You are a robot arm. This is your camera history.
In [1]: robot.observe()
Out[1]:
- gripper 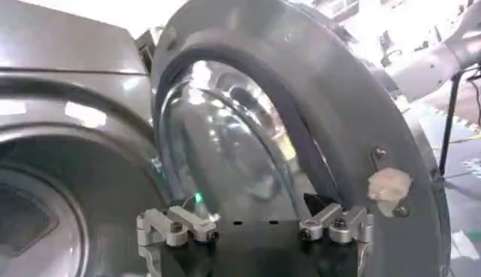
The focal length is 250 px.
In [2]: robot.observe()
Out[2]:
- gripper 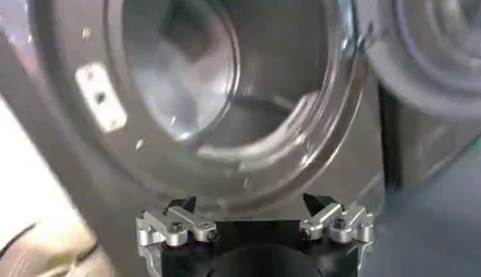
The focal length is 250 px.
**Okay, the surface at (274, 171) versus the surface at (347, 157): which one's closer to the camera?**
surface at (274, 171)

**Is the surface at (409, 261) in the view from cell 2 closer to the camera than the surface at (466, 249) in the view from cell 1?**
yep

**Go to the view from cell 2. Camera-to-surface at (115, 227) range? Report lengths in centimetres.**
37.6

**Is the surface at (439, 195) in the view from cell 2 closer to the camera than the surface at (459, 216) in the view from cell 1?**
yep

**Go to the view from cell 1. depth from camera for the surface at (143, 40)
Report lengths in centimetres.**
73.4

